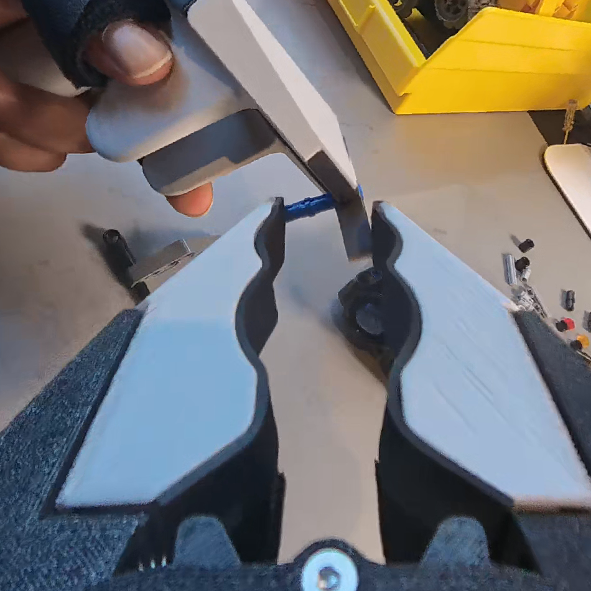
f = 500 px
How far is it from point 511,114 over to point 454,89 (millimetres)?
110 millimetres.
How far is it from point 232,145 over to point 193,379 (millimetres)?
107 millimetres.
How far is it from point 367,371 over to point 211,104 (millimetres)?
163 millimetres.
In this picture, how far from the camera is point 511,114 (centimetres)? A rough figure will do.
43 centimetres.
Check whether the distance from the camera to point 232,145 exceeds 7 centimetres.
Yes.
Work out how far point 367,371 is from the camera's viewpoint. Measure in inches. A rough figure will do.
10 inches.
